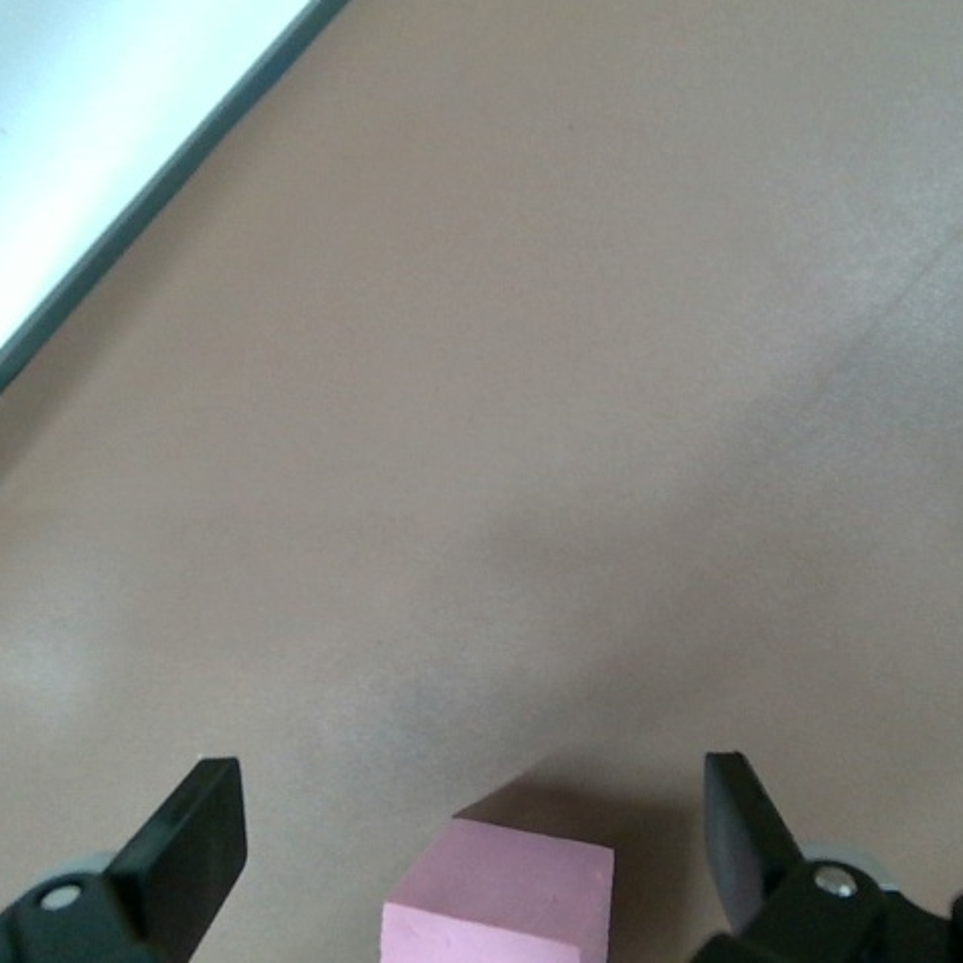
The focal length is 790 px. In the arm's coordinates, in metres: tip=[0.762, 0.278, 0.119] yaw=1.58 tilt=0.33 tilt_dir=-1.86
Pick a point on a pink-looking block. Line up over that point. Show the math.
Pink-looking block: at (493, 893)
Going straight down, the gripper lands at: (601, 638)
Offset right in the image ≈ -0.027 m
Offset up in the image ≈ -0.075 m
Image right, in the arm's axes = (cos(yaw), sin(yaw)) = (cos(1.58), sin(1.58)) = (-0.009, 1.000)
Image up, in the arm's axes = (-sin(yaw), cos(yaw)) = (-1.000, -0.009)
Move = offset right × image right + offset up × image up = -0.027 × (-0.009, 1.000) + (-0.075) × (-1.000, -0.009) = (0.075, -0.026) m
New position = tip + move = (0.762, 0.278) + (0.075, -0.026) = (0.837, 0.252) m
Length of the move = √(0.075² + (-0.026)²) = 0.079 m
Already lined up (within 0.02 m)? 0.079 ≥ 0.02, so no
